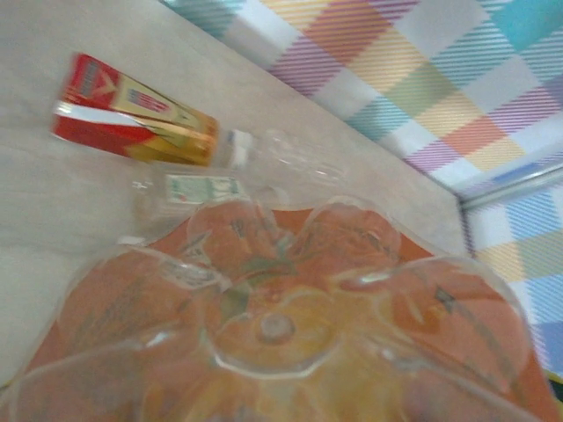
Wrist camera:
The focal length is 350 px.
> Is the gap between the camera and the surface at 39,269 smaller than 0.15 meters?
No
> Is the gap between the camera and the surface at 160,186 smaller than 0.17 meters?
No
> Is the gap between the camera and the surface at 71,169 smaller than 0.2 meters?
No
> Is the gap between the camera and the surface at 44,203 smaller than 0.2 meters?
No
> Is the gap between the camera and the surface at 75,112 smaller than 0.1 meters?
No
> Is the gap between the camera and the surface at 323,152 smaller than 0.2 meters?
No
